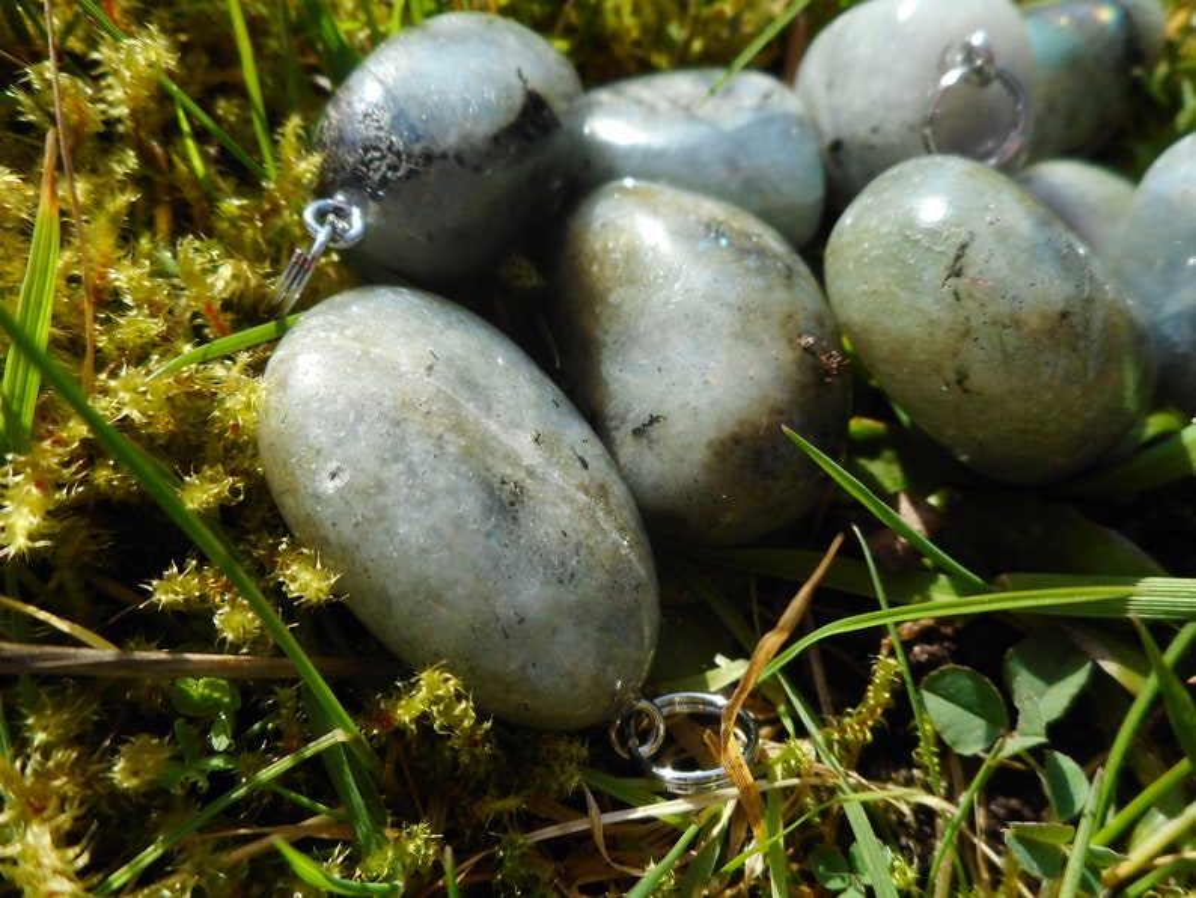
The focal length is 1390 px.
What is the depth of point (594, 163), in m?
0.097
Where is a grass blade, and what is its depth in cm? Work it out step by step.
Pixel: (216, 811)
Opposite edges: (95, 892), (342, 733)
Apparent span = √((342 - 95)² + (892 - 733)²) = 294 px
True span ≈ 1.5 cm
Distance from the camera = focal length · true span / apparent span = 1390 · 1.5 / 294 = 7.1 cm
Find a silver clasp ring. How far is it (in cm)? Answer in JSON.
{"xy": [652, 734], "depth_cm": 8.3}
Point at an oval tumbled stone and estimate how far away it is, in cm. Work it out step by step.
Pixel: (461, 503)
Opposite edges: (305, 317), (627, 702)
Apparent span = √((627 - 305)² + (702 - 317)²) = 502 px
True span ≈ 2.8 cm
Distance from the camera = focal length · true span / apparent span = 1390 · 2.8 / 502 = 7.8 cm
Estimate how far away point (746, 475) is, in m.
0.085
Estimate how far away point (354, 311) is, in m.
0.082
